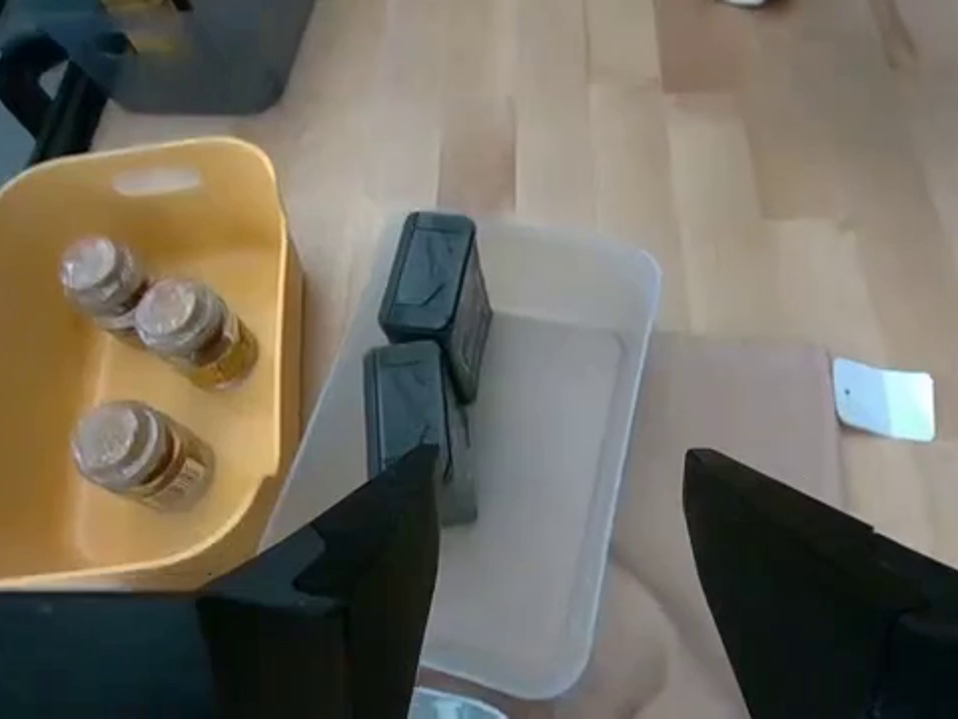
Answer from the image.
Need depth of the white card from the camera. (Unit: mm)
315
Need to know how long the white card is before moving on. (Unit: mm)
47
